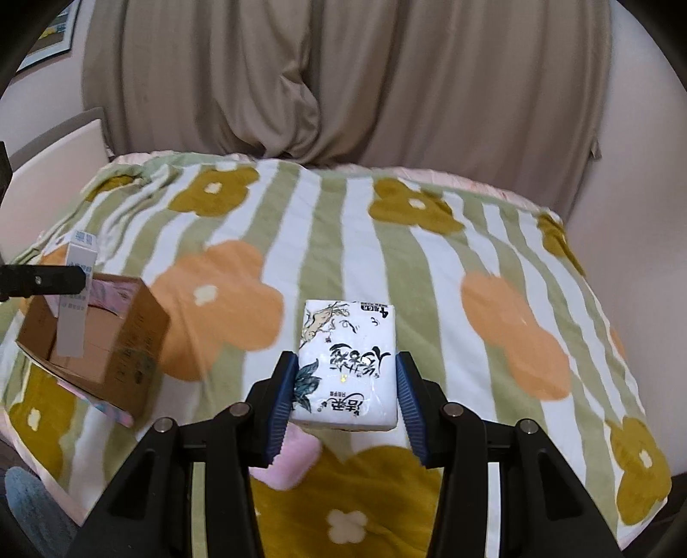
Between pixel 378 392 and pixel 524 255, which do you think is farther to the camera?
pixel 524 255

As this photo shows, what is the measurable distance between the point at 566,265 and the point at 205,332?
0.851m

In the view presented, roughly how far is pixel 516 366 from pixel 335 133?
0.805m

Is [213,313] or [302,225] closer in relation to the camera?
[213,313]

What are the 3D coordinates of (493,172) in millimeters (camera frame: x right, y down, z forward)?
(598, -486, 858)

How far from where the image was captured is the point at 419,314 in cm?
37.1

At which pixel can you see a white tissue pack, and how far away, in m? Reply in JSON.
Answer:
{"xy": [346, 369], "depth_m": 0.110}

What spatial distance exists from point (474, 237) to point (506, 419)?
0.398 metres

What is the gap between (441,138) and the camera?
0.822 m

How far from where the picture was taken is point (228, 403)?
0.292 meters

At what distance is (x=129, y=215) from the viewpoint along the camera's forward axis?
514mm

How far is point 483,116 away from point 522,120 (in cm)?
17.7

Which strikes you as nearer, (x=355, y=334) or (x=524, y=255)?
(x=355, y=334)

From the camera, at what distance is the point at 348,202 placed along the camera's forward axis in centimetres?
64.1

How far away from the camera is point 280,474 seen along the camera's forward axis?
211mm

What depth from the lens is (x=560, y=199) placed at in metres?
0.857

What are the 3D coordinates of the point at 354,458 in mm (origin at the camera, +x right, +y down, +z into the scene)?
(11, 189, 262)

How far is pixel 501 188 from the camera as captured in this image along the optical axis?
88.9 cm

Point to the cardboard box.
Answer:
(115, 344)
